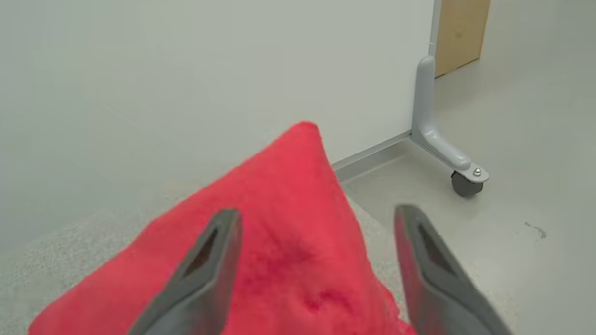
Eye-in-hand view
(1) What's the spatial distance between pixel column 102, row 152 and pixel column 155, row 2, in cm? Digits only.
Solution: 22.7
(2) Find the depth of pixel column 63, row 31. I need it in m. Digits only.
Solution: 0.517
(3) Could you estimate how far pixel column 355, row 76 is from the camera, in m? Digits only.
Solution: 0.801
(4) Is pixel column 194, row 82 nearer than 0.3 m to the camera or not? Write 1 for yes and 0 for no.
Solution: 0
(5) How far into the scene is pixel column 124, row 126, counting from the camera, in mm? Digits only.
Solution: 616
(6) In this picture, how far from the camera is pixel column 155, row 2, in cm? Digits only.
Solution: 55.7
